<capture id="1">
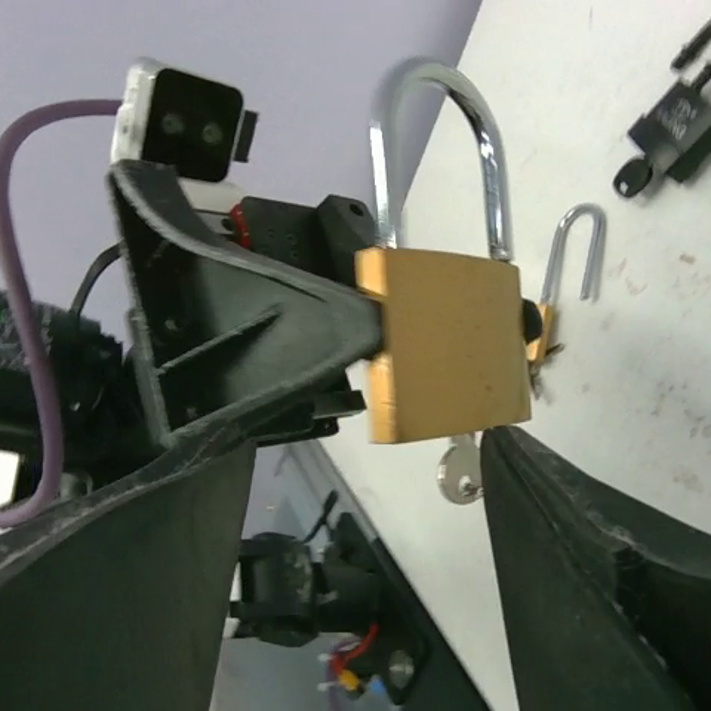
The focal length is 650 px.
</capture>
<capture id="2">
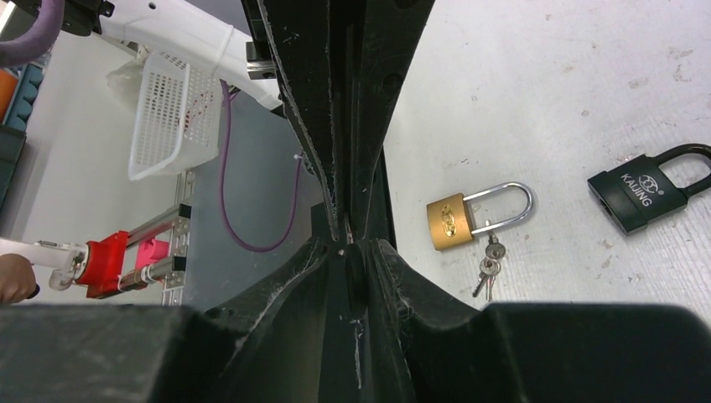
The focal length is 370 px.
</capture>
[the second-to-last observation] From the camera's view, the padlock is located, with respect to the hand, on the right.
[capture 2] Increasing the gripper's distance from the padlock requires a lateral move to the left.
